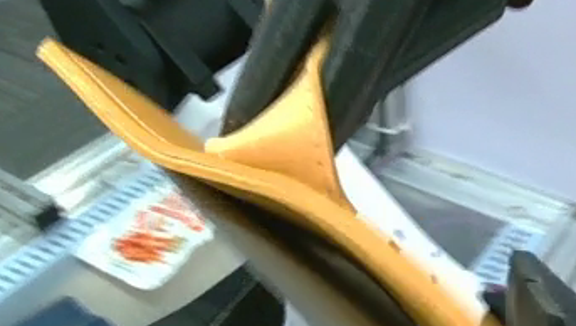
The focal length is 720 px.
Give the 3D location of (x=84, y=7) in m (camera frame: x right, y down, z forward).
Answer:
(-0.096, -0.076, 0.378)

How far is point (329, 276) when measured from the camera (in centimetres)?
11.0

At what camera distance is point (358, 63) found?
11.7 cm

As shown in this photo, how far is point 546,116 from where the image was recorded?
65.8 centimetres

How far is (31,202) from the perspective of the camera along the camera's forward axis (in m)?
0.766

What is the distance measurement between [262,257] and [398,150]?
686 mm

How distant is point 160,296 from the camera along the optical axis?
656mm

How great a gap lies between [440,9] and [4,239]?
26.71 inches

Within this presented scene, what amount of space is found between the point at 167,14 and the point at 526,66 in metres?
0.388

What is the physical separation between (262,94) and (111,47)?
10.98 inches

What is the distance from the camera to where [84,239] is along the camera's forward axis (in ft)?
2.401

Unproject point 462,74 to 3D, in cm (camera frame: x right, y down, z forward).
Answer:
(17.4, -8.8, 70.3)

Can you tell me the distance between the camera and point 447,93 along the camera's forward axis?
2.385ft

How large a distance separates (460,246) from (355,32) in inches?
22.71

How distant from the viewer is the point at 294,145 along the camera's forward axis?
11.2 centimetres

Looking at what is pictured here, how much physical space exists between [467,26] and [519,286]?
0.220 feet

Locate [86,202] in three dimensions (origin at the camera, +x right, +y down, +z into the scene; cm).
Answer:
(-19.9, 4.1, 78.4)

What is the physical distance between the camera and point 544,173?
0.693 metres
